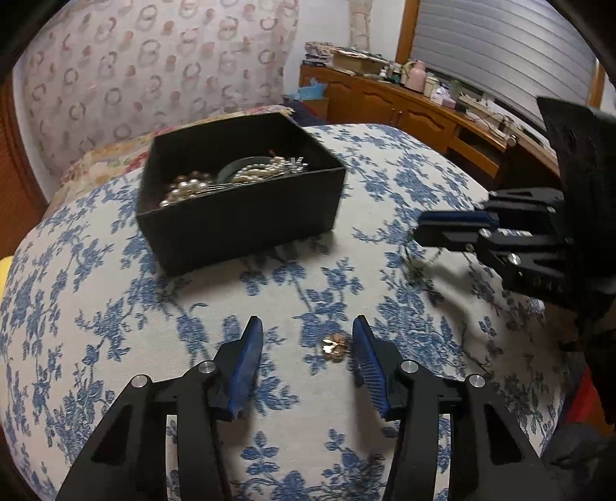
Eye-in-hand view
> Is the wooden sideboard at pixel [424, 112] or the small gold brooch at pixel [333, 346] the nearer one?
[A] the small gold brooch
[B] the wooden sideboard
A
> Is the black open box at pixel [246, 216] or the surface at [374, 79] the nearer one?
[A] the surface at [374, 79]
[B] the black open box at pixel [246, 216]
B
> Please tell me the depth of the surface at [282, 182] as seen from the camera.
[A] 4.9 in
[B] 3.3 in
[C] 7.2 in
A
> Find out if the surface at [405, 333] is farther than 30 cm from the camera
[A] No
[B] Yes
A
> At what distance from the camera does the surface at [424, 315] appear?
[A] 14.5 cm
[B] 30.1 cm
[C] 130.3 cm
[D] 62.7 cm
A
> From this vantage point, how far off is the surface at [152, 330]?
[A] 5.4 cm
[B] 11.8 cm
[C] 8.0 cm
B
